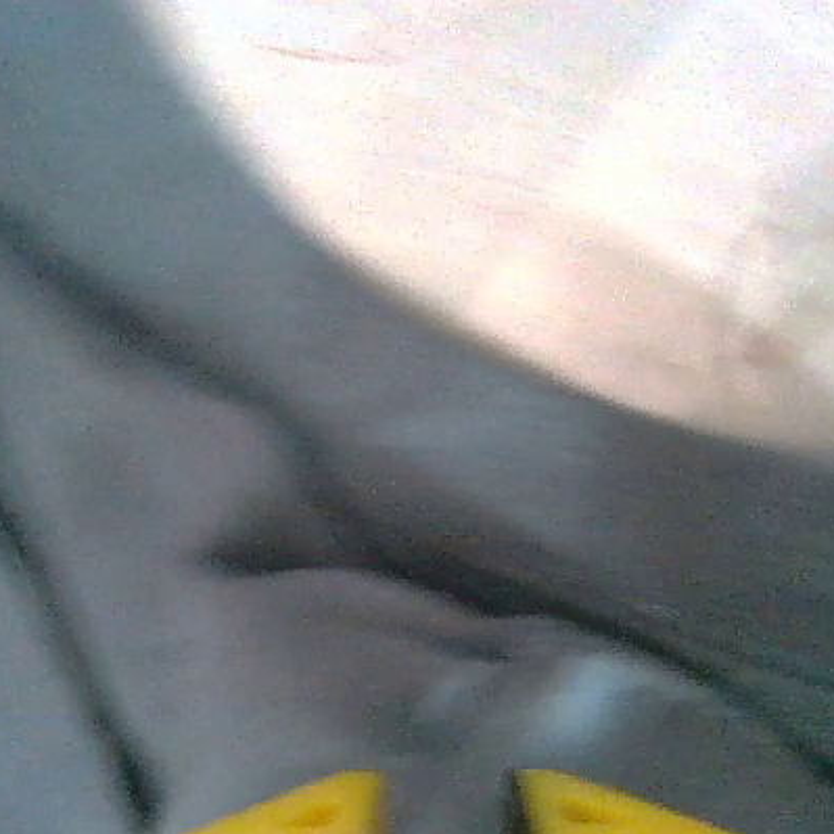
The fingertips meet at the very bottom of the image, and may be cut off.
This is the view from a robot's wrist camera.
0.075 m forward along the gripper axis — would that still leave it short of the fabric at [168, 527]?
no

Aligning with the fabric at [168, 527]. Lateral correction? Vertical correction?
0.046 m left; 0.008 m up

